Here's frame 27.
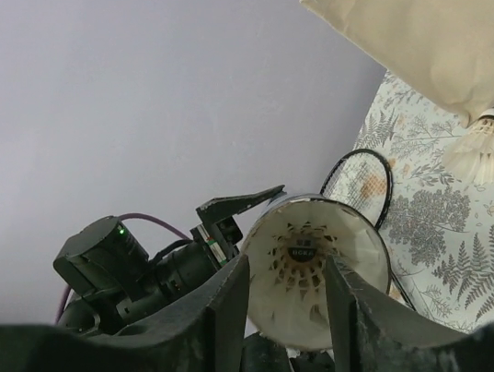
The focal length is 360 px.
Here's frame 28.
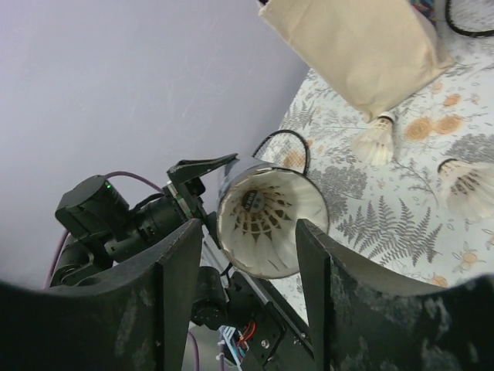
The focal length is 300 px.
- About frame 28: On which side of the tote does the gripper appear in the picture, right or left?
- left
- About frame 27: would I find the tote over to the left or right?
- right
